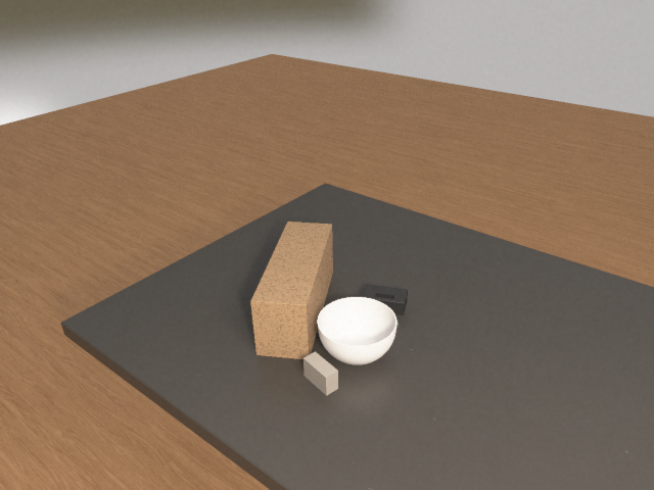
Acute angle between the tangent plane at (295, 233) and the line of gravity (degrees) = 90
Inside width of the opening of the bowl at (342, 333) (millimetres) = 113
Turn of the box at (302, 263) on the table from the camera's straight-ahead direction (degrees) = 10
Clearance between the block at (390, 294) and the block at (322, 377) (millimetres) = 160
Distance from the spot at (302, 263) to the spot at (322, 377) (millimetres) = 191
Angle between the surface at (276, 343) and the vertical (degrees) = 0
